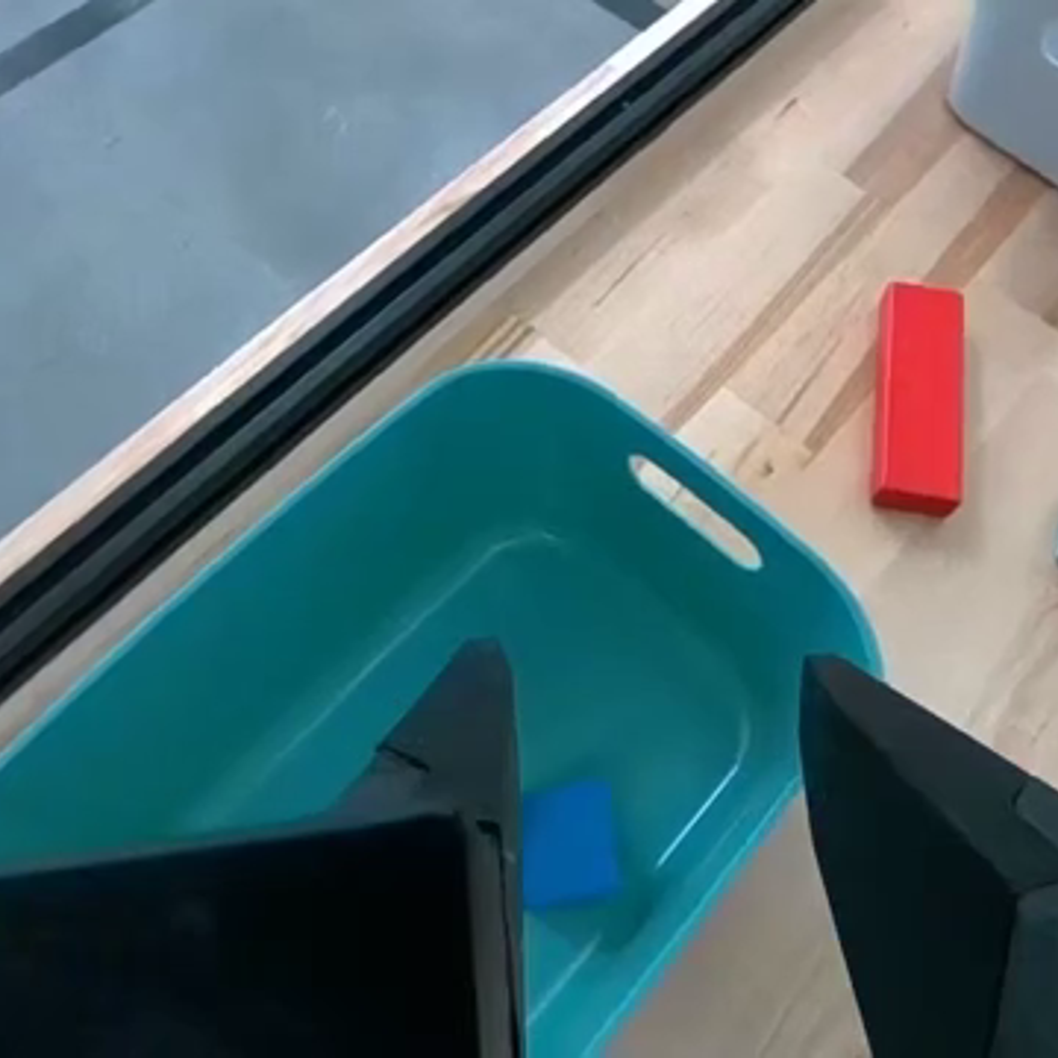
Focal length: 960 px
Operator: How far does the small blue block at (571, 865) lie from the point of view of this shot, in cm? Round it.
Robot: About 27 centimeters from the camera.
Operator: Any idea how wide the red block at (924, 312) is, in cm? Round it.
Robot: Roughly 3 centimeters.
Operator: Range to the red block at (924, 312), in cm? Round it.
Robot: Roughly 36 centimeters from the viewpoint.
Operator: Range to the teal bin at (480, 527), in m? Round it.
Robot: Roughly 0.31 meters from the viewpoint.
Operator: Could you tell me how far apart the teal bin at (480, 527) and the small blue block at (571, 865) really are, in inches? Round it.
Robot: I get 4 inches.
